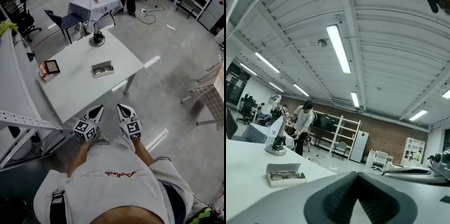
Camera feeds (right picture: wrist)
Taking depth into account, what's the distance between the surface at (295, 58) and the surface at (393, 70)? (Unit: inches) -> 110.8 in
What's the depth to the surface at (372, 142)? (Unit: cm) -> 422.5 cm
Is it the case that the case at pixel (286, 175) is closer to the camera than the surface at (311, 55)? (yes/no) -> yes
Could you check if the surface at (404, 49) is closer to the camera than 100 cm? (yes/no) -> no
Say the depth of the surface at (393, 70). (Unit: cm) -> 199.1 cm
